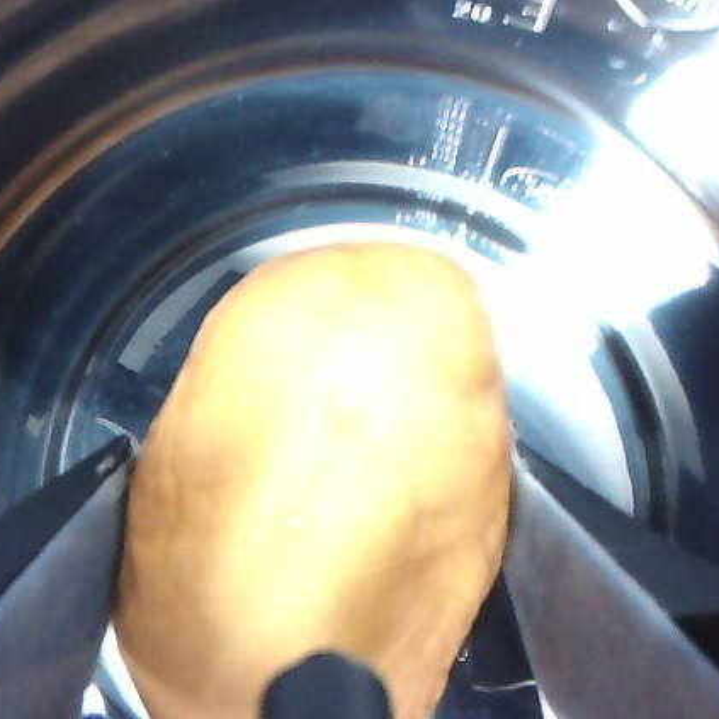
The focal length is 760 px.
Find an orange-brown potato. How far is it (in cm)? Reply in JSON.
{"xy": [327, 378], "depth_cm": 10.3}
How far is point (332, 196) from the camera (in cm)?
17.6
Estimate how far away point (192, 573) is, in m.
0.097
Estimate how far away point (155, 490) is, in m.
0.107
